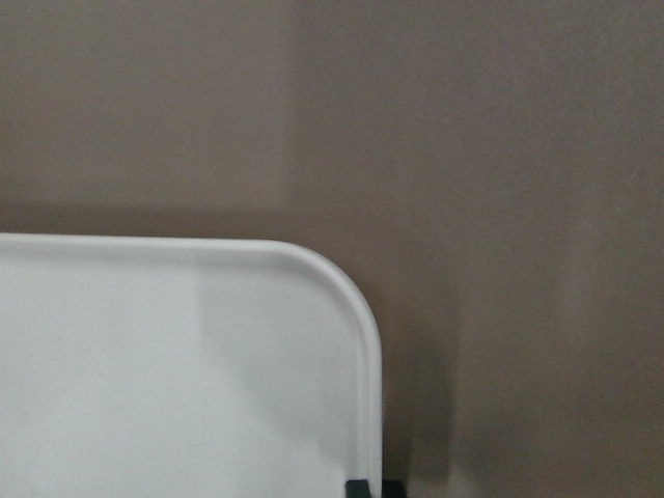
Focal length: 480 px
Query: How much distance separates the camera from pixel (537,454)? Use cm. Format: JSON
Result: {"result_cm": 13.7}
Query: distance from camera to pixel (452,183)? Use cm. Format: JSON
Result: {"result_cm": 13.5}
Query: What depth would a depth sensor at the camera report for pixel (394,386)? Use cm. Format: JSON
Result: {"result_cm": 14.9}
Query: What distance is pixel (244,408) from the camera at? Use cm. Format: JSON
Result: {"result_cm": 14.9}
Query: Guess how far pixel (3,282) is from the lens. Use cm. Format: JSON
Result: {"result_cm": 15.8}
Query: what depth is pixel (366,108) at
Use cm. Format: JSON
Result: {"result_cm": 14.1}
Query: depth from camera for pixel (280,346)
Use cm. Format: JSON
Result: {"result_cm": 14.8}
